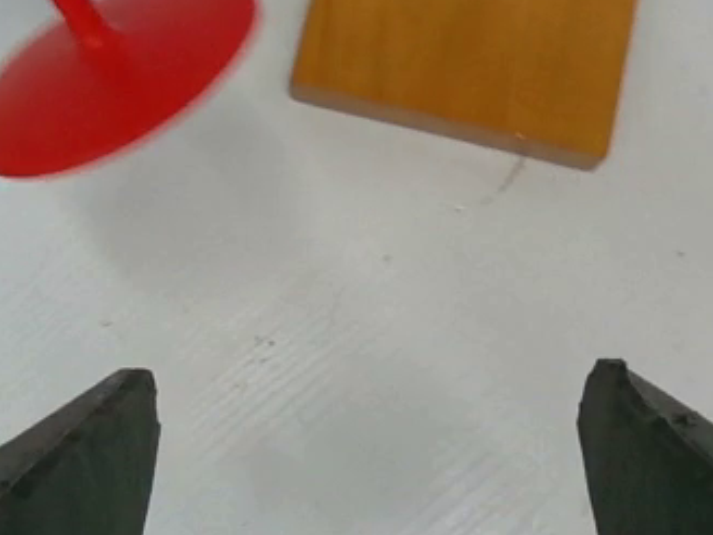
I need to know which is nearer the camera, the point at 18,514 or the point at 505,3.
the point at 18,514
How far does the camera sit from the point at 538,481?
about 13 in
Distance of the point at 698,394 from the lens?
about 14 in
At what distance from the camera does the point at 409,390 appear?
about 14 in
